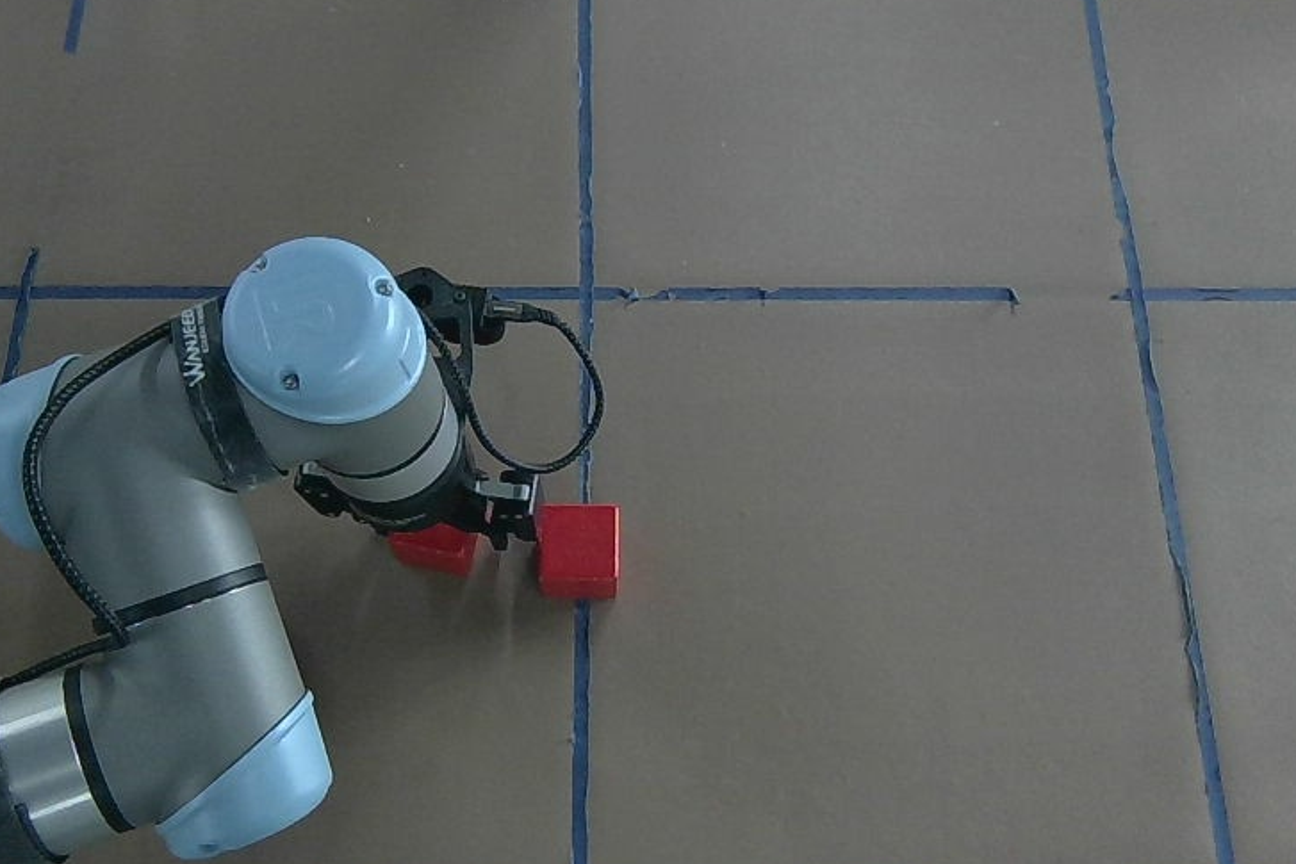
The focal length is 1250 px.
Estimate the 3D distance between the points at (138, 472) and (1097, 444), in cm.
63.0
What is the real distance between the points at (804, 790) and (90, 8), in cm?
79.7
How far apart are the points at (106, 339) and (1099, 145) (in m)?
0.745
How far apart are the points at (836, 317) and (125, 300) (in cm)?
50.9
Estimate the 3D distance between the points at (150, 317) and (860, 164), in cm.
53.2
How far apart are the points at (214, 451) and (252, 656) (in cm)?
8.8
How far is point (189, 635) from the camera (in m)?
0.516
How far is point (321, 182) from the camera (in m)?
0.931
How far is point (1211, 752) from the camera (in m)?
0.789
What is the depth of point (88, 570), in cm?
52.1
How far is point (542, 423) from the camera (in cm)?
86.0
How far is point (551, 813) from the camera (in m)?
0.768
